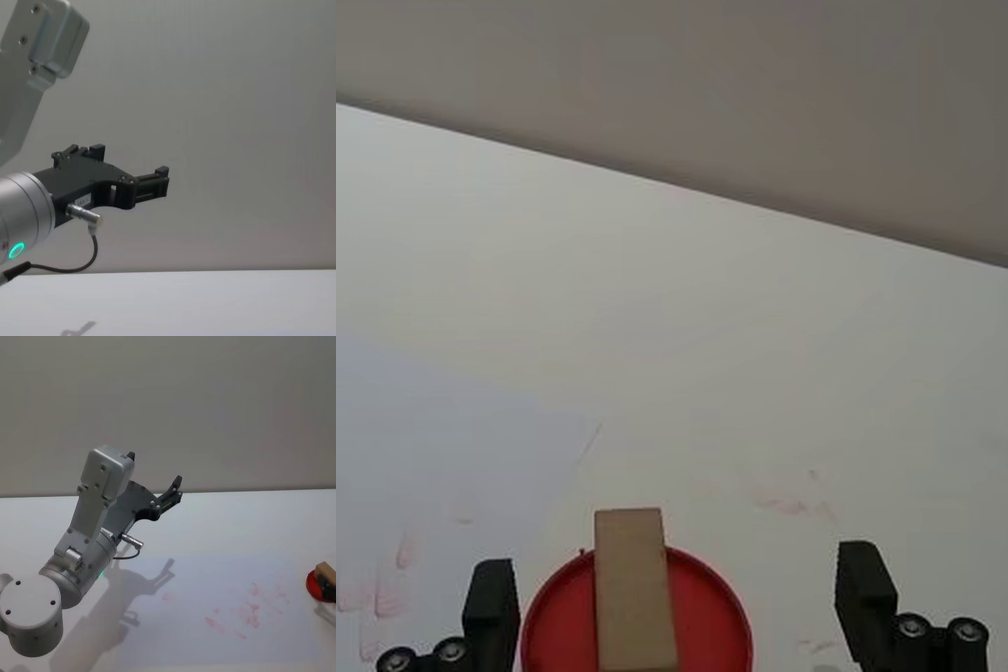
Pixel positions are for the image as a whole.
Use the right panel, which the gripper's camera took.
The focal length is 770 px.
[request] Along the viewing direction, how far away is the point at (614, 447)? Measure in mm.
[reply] 278
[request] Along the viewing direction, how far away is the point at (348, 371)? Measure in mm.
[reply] 293
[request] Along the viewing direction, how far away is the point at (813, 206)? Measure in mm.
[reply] 411
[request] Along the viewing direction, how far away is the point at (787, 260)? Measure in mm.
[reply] 375
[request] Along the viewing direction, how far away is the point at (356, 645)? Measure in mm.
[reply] 208
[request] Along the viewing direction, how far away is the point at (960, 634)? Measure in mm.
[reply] 149
